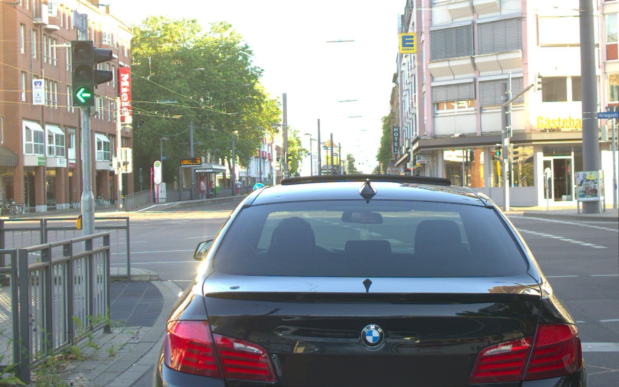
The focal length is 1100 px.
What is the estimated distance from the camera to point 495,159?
58.9 meters

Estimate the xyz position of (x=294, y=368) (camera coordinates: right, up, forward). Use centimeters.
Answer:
(-4, -62, 386)

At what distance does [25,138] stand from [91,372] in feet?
228

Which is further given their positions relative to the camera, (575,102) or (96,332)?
(575,102)

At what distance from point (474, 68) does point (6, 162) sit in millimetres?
30786

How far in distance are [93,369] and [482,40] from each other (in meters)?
52.1

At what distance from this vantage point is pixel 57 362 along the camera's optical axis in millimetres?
7455

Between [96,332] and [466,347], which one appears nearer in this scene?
[466,347]

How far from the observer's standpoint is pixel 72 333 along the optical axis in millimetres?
8858

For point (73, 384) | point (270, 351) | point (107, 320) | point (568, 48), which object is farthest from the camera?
point (568, 48)

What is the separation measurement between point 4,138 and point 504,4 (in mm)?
32977

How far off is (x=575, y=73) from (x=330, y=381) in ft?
178

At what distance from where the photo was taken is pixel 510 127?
188 ft

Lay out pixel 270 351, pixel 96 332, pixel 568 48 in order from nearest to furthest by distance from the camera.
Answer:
1. pixel 270 351
2. pixel 96 332
3. pixel 568 48

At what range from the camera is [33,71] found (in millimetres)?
77120

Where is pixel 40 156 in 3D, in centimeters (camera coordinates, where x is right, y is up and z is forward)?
(-1845, 225, 7645)

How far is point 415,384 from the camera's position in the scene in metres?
3.84

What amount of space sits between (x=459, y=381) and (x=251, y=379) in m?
0.74

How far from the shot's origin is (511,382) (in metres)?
3.88

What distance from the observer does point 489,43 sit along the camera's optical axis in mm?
58182

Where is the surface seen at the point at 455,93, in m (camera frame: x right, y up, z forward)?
(8.02, 5.20, 60.03)

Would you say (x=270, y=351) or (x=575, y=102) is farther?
(x=575, y=102)

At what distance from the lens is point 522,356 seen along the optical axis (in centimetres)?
379
